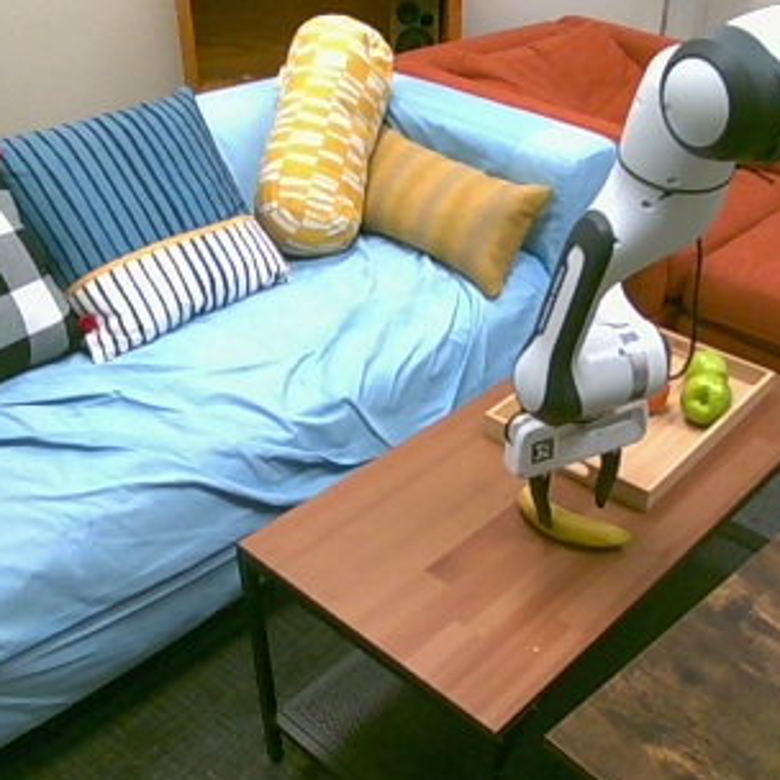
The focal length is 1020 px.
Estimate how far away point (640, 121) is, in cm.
94.2
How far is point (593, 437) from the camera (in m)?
1.296
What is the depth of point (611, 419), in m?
1.300
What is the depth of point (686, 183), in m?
0.941
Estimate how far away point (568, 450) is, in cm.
128.6
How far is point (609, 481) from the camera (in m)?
1.355
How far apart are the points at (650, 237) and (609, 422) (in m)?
0.366
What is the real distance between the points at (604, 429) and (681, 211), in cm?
39.5
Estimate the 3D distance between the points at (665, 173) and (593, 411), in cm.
28.1
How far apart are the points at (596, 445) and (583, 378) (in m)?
0.238
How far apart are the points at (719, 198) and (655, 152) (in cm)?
8.5
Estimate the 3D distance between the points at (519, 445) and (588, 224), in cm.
33.4
